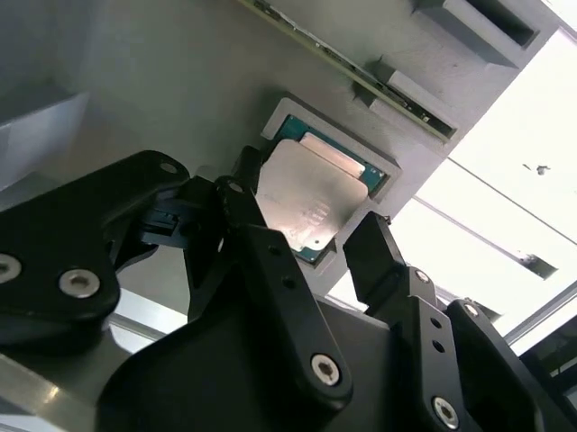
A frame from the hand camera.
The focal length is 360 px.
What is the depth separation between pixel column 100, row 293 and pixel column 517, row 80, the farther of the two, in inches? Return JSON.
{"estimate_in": 3.3}

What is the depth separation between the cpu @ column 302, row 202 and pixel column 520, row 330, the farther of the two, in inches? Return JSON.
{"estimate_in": 2.5}

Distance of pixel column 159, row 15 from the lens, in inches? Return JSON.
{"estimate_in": 5.1}

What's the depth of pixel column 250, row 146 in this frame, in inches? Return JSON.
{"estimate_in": 6.0}

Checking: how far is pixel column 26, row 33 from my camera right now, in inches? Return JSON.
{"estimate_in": 5.2}

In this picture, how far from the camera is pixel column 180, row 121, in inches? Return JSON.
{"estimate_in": 5.8}

